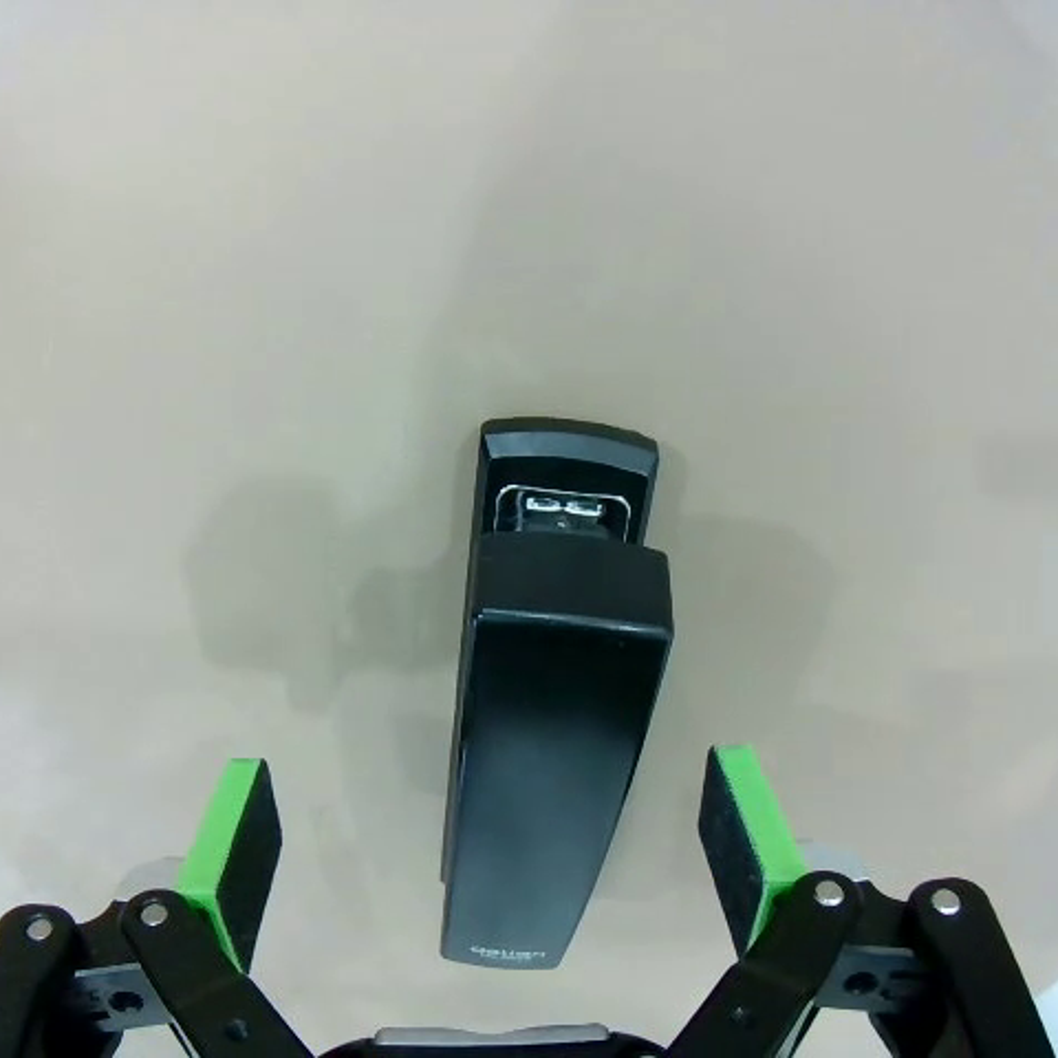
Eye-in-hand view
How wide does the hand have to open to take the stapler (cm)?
2.8 centimetres
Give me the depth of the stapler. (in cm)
11.6 centimetres
